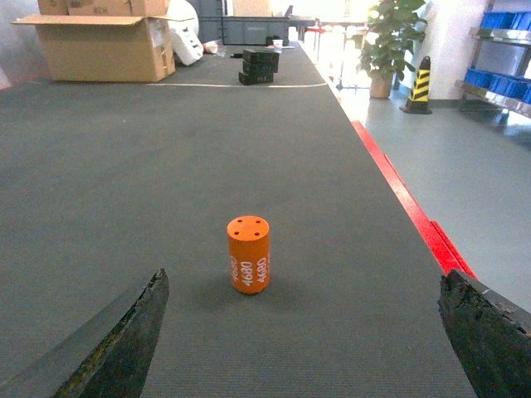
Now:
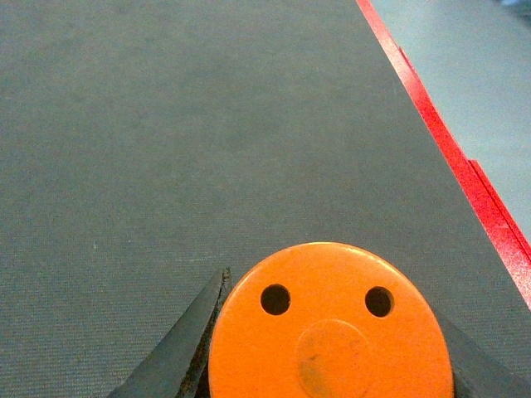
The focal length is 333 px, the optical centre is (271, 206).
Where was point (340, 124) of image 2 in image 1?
[334, 199]
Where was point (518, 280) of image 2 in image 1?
hidden
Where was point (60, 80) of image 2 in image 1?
[145, 173]
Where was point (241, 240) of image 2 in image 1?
hidden
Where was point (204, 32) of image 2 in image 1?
[242, 146]
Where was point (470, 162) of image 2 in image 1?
[432, 223]
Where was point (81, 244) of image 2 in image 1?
[156, 257]
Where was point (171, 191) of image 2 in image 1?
[214, 232]
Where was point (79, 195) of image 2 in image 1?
[155, 232]
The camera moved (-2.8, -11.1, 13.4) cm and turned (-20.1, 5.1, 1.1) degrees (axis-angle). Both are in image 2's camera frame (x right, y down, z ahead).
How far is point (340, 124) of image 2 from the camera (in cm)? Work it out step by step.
In image 1: (334, 199)
Lens distortion: small
Corrected for the turn = (334, 199) rotated by (20.1, -5.1, -1.1) degrees = (306, 76)
Shift in y = 76 - 124 = -48 px
Pixels from centre = 76 - 206 = -130 px
Depth = (focal length × move down - pixels from centre × move ahead) / shift = (333 × (-11.1) - (-130) × 13.4) / (-48) = (-3696.3 - (-1742)) / (-48) = -1954.3 / (-48) = 40.7 cm
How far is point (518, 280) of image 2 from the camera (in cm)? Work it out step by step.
In image 1: hidden, so can't triangulate
Depth ≈ 27.9 cm
